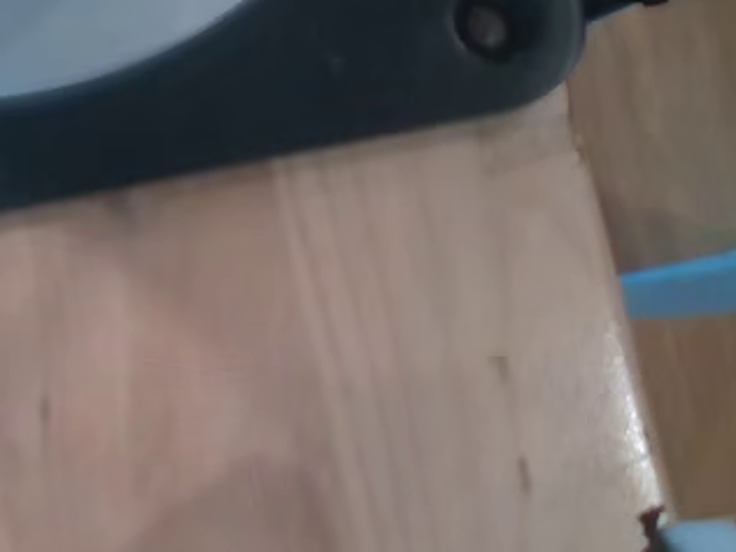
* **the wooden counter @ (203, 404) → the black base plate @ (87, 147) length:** 4 centimetres.
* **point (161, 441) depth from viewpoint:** 18 centimetres.
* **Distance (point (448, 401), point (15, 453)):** 6 centimetres.
